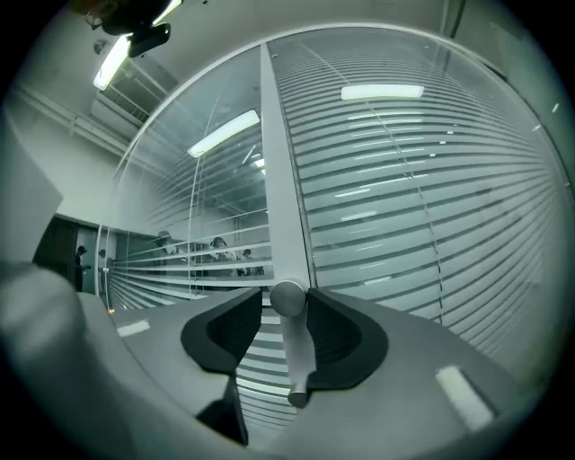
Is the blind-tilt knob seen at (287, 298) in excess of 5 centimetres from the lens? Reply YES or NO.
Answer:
YES
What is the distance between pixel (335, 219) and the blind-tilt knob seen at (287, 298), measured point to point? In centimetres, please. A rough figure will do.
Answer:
Estimated: 10 centimetres.
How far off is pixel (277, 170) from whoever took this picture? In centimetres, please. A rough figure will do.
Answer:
14 centimetres.
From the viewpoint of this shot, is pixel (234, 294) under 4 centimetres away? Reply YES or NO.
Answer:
NO
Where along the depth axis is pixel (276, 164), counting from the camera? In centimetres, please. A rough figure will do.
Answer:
It's about 15 centimetres away.
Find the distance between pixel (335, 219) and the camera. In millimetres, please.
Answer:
Somewhere near 147 millimetres.
